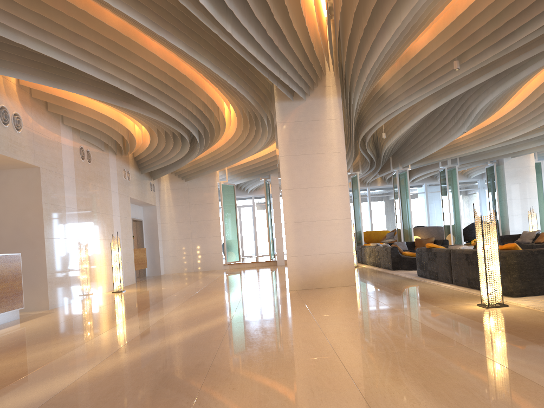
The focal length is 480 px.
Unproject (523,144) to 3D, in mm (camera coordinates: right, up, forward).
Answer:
(8775, 2064, 16655)

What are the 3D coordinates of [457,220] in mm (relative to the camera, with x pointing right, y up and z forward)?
(7488, -654, 19156)

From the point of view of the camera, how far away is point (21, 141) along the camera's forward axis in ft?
27.4

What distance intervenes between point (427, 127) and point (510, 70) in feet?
18.8

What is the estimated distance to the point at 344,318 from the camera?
17.6 ft

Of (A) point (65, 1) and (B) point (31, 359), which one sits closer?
(B) point (31, 359)

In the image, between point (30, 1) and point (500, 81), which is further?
point (500, 81)

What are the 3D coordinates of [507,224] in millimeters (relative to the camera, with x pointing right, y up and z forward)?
(9314, -788, 18666)

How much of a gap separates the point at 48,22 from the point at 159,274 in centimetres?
1295

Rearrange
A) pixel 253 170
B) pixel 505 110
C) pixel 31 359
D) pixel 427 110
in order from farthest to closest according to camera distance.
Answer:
1. pixel 253 170
2. pixel 505 110
3. pixel 427 110
4. pixel 31 359

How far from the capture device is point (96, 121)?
11.0m

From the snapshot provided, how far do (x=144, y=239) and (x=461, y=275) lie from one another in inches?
523

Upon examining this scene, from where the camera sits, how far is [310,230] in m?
8.89

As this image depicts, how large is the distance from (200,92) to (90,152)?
3.67 m

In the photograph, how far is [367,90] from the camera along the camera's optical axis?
30.3 feet

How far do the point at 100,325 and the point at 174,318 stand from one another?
95cm

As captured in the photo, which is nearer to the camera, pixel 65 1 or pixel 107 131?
pixel 65 1

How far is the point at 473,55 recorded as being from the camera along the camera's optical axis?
298 inches

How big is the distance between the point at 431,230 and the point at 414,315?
671 inches

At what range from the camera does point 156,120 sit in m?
10.1

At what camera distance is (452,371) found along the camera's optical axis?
3.01 m

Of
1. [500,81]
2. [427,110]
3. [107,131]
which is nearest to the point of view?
[500,81]

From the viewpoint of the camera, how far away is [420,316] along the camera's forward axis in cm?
508
